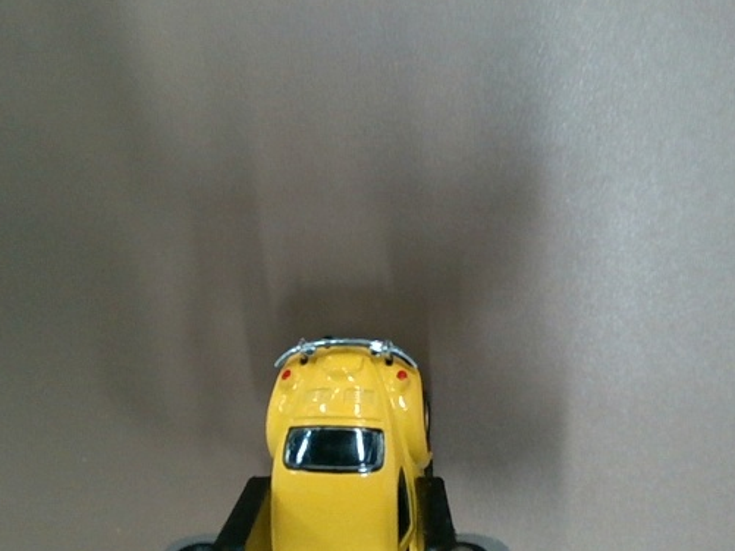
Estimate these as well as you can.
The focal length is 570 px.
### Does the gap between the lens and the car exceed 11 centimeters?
yes

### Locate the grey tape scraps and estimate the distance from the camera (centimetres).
This photo doesn't show any grey tape scraps.

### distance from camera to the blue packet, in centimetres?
I don't see the blue packet anywhere in the frame.

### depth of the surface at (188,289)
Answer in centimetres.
17.4 centimeters

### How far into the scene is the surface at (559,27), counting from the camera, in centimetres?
14.2 centimeters

